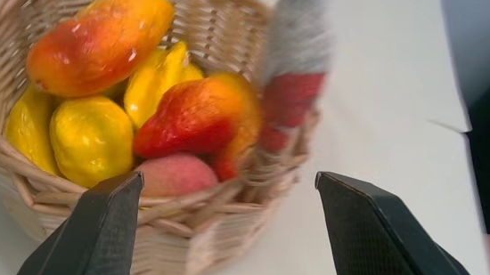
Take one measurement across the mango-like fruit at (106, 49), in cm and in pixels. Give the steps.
True span ≈ 5.1 cm
Endpoints: (80, 10), (125, 78)
Apparent span = √((125 - 80)² + (78 - 10)²) = 82 px
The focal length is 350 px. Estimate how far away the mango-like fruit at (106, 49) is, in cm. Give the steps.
Depth = focal length · true span / apparent span = 350 · 5.1 / 82 = 21.8 cm
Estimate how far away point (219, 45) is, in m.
0.28
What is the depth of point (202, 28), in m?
0.28
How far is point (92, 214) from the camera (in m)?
0.07
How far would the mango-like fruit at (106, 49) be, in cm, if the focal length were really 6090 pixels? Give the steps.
Depth = focal length · true span / apparent span = 6090 · 5.1 / 82 = 378.8 cm
